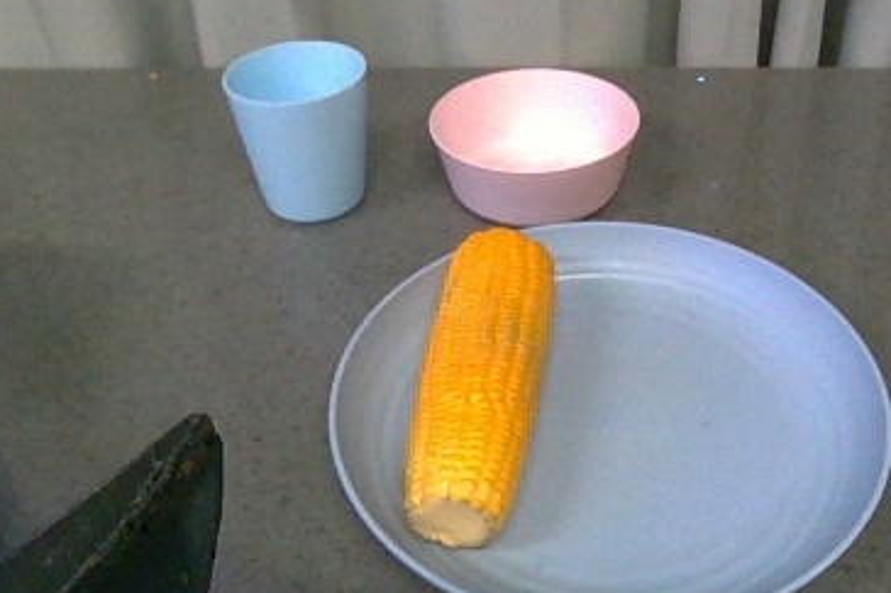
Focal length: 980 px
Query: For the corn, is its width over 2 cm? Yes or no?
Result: Yes
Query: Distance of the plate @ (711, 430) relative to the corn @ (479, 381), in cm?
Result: 10.4 cm
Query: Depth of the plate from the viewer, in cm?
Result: 40.8 cm
